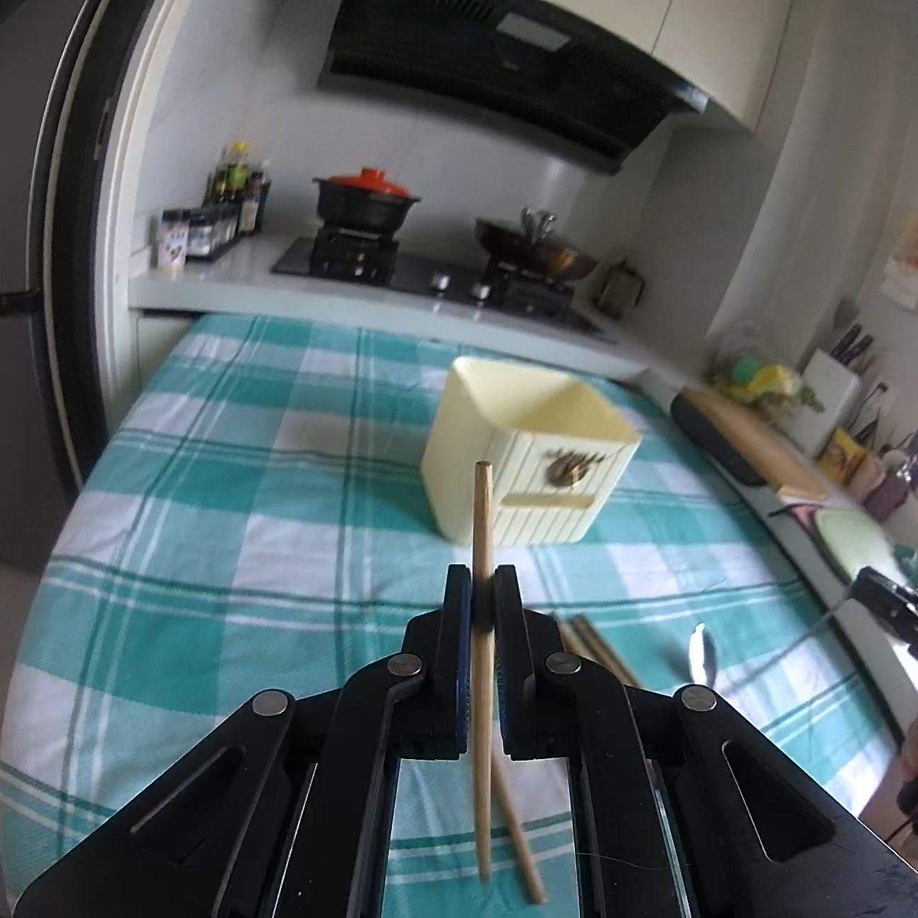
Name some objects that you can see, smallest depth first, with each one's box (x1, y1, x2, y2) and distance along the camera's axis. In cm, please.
cream plastic box: [421, 357, 640, 545], 33.7 cm
metal spoon: [688, 624, 718, 688], 34.0 cm
seasoning bottle: [157, 208, 191, 277], 52.3 cm
seasoning bottle: [188, 205, 218, 258], 61.5 cm
wooden cutting board: [681, 387, 829, 501], 64.4 cm
seasoning bottle: [204, 147, 231, 205], 73.8 cm
seasoning bottle: [226, 141, 251, 202], 75.3 cm
black pot: [314, 178, 420, 236], 76.1 cm
gas stove: [271, 227, 607, 339], 81.8 cm
seasoning bottle: [239, 171, 263, 236], 84.3 cm
black pot: [475, 219, 597, 282], 88.0 cm
metal kettle: [592, 259, 645, 320], 124.4 cm

